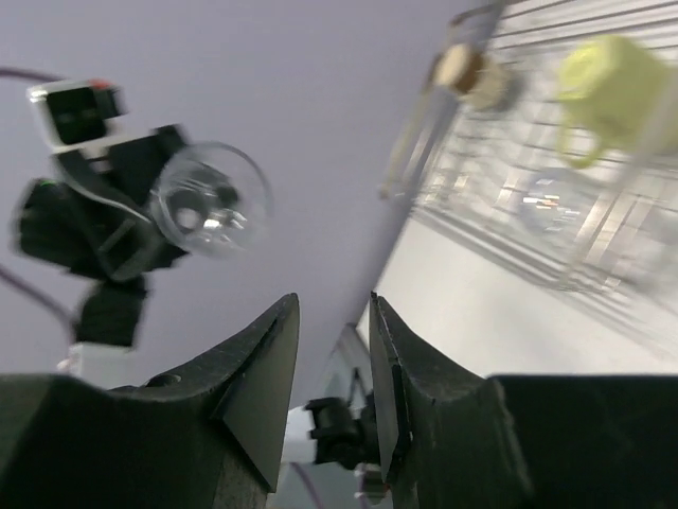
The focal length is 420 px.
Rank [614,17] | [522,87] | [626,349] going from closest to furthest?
[626,349], [614,17], [522,87]

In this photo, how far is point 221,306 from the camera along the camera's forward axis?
0.817 meters

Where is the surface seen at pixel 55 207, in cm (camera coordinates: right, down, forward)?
(-24.9, -3.8, 35.2)

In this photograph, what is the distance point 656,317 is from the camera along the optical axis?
37.7cm

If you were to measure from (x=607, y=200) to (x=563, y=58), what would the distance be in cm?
33.1

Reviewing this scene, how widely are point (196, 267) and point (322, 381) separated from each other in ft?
1.282

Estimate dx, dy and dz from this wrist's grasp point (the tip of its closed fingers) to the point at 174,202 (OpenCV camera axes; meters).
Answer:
(-0.097, -0.048, 0.097)

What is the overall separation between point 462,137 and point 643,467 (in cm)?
75.7

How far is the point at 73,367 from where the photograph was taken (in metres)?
0.401

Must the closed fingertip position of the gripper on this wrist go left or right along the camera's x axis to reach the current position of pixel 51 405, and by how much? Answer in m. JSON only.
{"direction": "left", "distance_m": 0.020}

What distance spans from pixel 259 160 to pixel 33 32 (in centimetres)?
35.3

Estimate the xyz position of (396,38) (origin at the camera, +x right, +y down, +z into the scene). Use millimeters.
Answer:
(86, -371, 721)

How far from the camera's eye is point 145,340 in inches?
31.41

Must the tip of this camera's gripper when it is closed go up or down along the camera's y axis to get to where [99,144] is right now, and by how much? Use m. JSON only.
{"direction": "up", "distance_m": 0.101}

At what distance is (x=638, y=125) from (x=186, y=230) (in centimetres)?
38.2

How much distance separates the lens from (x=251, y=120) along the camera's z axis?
0.704 m

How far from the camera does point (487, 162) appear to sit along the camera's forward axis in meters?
0.650

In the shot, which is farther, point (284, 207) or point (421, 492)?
point (284, 207)

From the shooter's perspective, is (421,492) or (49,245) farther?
(49,245)

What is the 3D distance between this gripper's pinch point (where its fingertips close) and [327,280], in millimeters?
716

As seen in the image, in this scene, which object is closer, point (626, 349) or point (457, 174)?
point (626, 349)

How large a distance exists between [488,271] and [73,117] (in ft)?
1.663

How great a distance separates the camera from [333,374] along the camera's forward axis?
3.003ft

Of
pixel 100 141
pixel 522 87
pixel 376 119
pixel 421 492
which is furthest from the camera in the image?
pixel 376 119

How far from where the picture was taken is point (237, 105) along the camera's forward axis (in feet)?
2.261

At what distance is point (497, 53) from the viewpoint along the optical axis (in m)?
0.705

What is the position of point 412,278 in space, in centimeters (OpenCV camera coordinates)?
(11.7, 4.7, 74.9)
